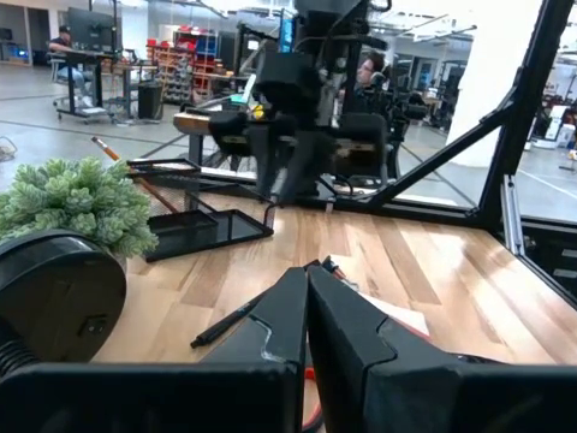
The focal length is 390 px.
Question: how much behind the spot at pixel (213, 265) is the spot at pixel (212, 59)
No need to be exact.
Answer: approx. 4052 millimeters

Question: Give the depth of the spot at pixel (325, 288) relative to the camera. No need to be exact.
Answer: approx. 88 millimeters

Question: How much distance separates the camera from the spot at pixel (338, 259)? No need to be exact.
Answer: approx. 548 millimeters

